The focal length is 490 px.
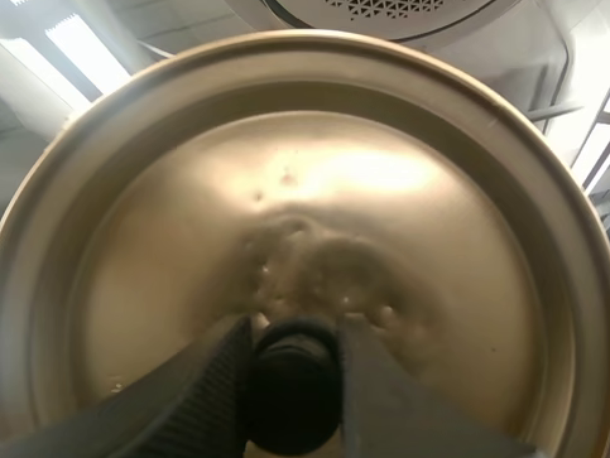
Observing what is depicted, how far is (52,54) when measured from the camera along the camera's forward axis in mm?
1317

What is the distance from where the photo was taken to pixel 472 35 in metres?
1.56

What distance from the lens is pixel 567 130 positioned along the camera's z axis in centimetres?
198.2

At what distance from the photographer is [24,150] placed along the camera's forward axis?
2668 millimetres

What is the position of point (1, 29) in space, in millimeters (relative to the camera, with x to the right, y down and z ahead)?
(-730, -484, 1224)

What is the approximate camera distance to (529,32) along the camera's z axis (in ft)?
5.13

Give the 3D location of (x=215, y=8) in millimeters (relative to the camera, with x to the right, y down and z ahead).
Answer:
(-385, -955, 2112)

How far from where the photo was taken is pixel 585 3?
1.66 m

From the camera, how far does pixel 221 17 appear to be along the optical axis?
2153mm

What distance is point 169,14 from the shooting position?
6.940 feet

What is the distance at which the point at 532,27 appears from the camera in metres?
1.55
